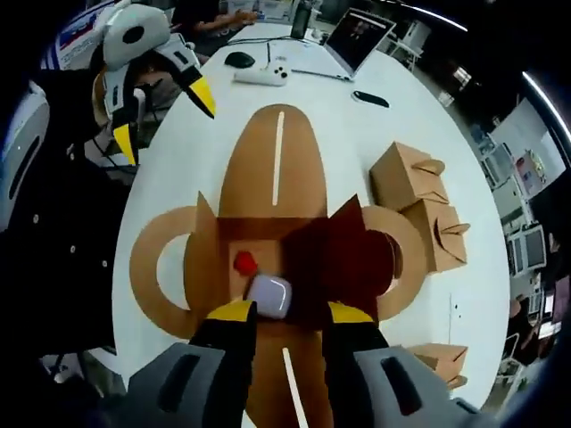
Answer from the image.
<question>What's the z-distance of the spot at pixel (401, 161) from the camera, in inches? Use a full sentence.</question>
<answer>The depth of the spot at pixel (401, 161) is 8.7 in.</answer>
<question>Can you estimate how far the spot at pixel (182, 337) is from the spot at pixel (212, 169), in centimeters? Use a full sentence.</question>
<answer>A string stretched from the spot at pixel (212, 169) to the spot at pixel (182, 337) would measure 23.2 cm.</answer>
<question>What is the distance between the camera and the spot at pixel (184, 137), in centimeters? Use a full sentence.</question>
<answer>Along the camera's viewing axis, the spot at pixel (184, 137) is 27.0 cm out.</answer>
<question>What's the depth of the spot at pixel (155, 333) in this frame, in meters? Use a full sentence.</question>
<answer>The spot at pixel (155, 333) appears at a camera distance of 0.156 m.</answer>
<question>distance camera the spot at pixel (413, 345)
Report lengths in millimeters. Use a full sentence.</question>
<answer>The spot at pixel (413, 345) appears at a camera distance of 199 mm.</answer>
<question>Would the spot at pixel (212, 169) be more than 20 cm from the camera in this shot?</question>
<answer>Yes.</answer>
